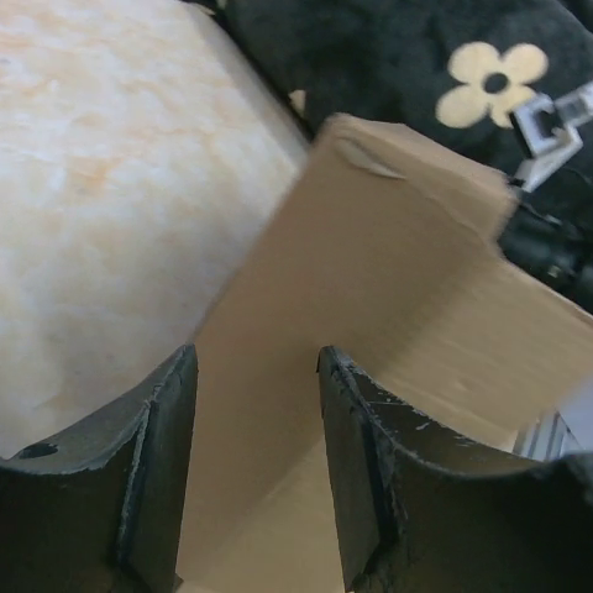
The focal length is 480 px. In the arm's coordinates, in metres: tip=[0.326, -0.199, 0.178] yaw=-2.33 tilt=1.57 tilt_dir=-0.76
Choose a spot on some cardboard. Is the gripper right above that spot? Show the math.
Cardboard: pixel (376, 262)
Where the gripper would land: (80, 495)
Gap right in the picture ≈ 0.031 m
Gap up in the picture ≈ 0.039 m
Picture right, in the arm's axes = (cos(yaw), sin(yaw)) = (cos(-2.33), sin(-2.33)) = (-0.688, -0.725)
Picture up, in the arm's axes = (-sin(yaw), cos(yaw)) = (0.725, -0.688)
Move = gap right × picture right + gap up × picture up = 0.031 × (-0.688, -0.725) + 0.039 × (0.725, -0.688) = (0.007, -0.049) m
Target = tip + move = (0.326, -0.199) + (0.007, -0.049) = (0.333, -0.248) m
Length of the move = √(0.007² + (-0.049)²) = 0.049 m
Lined up (within 0.02 m)? 0.049 ≥ 0.02, so no
